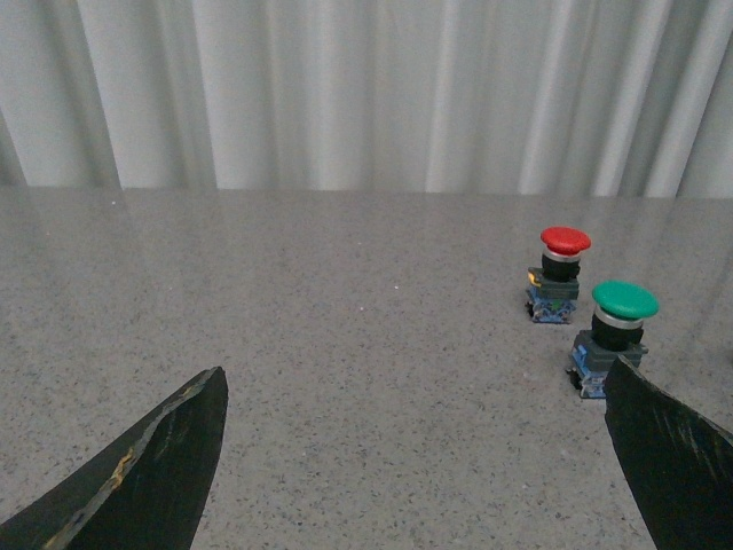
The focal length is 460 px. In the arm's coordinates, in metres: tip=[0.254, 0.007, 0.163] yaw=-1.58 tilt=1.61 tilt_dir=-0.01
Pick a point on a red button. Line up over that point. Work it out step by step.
Red button: pixel (566, 241)
Going straight down, the gripper lands: below the image
Offset right in the image ≈ 0.148 m
Offset up in the image ≈ 0.246 m
Image right, in the arm's axes = (cos(yaw), sin(yaw)) = (cos(-1.58), sin(-1.58)) = (-0.009, -1.000)
Image up, in the arm's axes = (-sin(yaw), cos(yaw)) = (1.000, -0.009)
Move = offset right × image right + offset up × image up = 0.148 × (-0.009, -1.000) + 0.246 × (1.000, -0.009) = (0.245, -0.150) m
New position = tip + move = (0.254, 0.007) + (0.245, -0.150) = (0.499, -0.143) m
Length of the move = √(0.245² + (-0.150)²) = 0.287 m
Lined up before the move (within 0.02 m)? 0.287 ≥ 0.02, so no
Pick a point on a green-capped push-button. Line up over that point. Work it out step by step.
Green-capped push-button: pixel (622, 298)
Going straight down, the gripper lands: below the image
Offset right in the image ≈ 0.152 m
Offset up in the image ≈ 0.165 m
Image right, in the arm's axes = (cos(yaw), sin(yaw)) = (cos(-1.58), sin(-1.58)) = (-0.009, -1.000)
Image up, in the arm's axes = (-sin(yaw), cos(yaw)) = (1.000, -0.009)
Move = offset right × image right + offset up × image up = 0.152 × (-0.009, -1.000) + 0.165 × (1.000, -0.009) = (0.164, -0.153) m
New position = tip + move = (0.254, 0.007) + (0.164, -0.153) = (0.418, -0.146) m
Length of the move = √(0.164² + (-0.153)²) = 0.224 m
Lined up before the move (within 0.02 m)? 0.224 ≥ 0.02, so no
